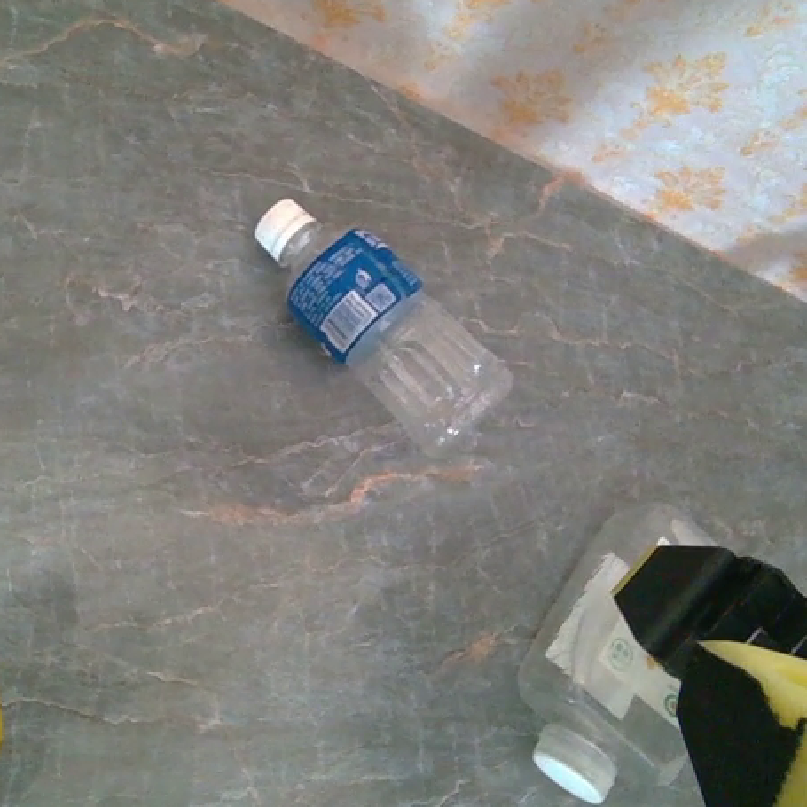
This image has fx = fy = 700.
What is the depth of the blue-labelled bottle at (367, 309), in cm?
37.8
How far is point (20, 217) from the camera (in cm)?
35.9
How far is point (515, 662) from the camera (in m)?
0.404
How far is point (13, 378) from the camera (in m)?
0.339
